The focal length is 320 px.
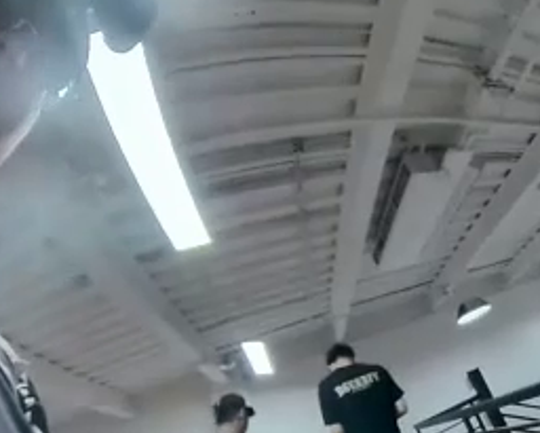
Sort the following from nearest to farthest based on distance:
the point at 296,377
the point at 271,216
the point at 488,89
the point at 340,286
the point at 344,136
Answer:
the point at 488,89 → the point at 344,136 → the point at 271,216 → the point at 340,286 → the point at 296,377

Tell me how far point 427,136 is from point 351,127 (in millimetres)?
631

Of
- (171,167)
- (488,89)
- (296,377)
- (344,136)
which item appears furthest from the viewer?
(296,377)

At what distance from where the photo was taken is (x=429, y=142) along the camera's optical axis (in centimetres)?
240.2

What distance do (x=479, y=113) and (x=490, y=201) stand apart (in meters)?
1.680

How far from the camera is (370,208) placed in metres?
2.501

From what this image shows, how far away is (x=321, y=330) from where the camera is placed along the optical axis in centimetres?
467.0

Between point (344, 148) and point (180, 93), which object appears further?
point (344, 148)

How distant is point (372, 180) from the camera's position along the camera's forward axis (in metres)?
2.277

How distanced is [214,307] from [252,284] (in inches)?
21.06

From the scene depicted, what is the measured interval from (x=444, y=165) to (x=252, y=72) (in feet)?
4.661

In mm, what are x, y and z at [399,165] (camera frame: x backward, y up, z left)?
(-2445, 437, -960)

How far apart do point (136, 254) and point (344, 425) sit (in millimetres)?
2055

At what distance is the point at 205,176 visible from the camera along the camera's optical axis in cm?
235.4

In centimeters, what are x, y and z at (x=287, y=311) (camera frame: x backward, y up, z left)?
(-419.0, -121.0, -18.6)

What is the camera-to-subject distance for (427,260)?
4046 mm

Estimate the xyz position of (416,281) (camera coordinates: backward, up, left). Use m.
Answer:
(-4.476, -0.922, -2.169)

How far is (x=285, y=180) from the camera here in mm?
2544

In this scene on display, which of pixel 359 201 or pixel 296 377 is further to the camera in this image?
pixel 296 377

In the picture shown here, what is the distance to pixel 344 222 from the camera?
2.837m

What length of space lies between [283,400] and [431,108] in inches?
157.76

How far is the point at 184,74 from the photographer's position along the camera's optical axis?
1843mm
